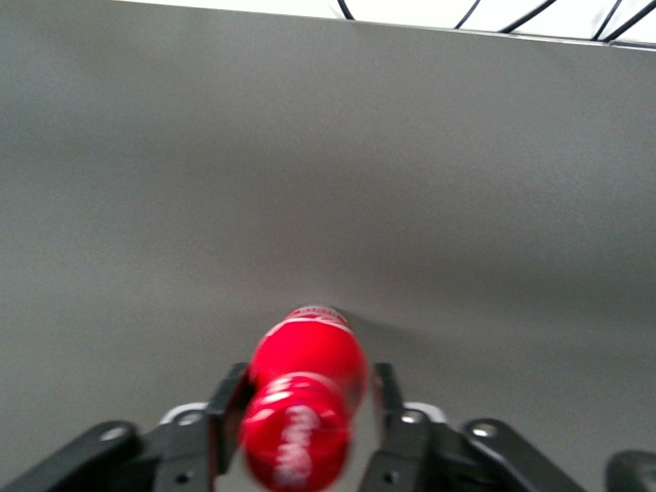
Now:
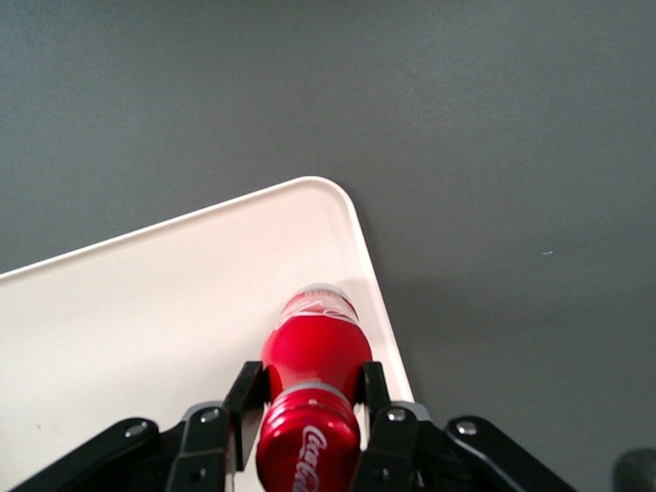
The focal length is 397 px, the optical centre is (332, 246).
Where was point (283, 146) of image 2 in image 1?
out of view
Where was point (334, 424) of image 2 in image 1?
moved
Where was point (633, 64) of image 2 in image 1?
out of view
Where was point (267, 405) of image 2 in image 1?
moved
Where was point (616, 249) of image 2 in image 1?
out of view
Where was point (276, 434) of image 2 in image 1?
moved
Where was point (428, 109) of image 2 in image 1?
out of view
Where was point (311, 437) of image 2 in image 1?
moved
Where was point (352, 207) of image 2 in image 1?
out of view
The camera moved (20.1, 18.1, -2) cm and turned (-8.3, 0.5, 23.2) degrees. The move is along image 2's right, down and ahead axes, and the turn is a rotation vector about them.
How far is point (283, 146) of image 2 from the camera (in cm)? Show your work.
Same point in image 1: out of view, so can't triangulate
Depth by eye ≈ 31.5 cm
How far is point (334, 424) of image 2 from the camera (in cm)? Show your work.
Same point in image 1: it moved, so can't triangulate
Depth by eye ≈ 10.7 cm
